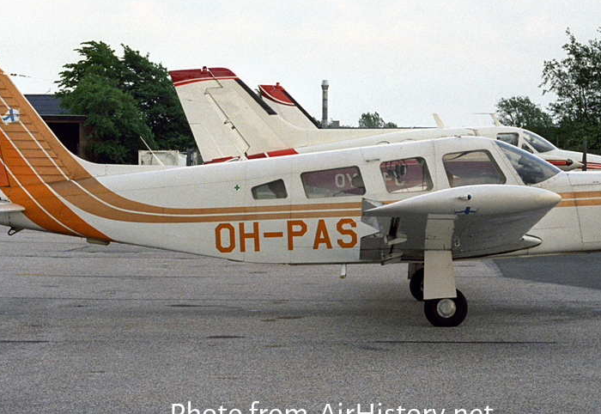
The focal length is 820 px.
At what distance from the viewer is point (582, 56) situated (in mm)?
76546

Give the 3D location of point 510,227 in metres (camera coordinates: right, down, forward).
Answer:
(2.13, 0.21, 8.24)

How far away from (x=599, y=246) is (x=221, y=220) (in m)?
4.22

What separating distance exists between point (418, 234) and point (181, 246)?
8.77ft

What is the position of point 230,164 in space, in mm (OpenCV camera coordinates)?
(-801, -488, 9403)

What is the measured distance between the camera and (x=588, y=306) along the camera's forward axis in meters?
9.78

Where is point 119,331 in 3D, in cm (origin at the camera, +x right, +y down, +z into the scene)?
(-185, 128, 851)

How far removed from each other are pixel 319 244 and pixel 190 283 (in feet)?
12.1

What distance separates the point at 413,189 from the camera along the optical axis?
8.93 meters

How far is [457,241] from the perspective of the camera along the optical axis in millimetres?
8494

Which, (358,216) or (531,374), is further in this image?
(358,216)

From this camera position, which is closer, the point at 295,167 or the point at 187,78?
the point at 295,167

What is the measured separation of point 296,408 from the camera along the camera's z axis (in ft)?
18.6

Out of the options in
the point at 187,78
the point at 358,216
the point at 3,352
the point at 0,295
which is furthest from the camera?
the point at 187,78

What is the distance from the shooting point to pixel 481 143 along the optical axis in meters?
8.99

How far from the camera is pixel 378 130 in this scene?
854 inches

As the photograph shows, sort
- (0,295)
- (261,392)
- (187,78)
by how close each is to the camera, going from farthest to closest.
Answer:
(187,78) → (0,295) → (261,392)

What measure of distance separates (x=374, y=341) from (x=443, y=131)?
9.06 meters

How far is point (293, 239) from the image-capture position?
9020mm

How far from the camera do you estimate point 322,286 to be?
11.6m

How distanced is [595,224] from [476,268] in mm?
4860

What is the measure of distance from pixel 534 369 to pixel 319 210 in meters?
3.15

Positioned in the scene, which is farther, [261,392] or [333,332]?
[333,332]
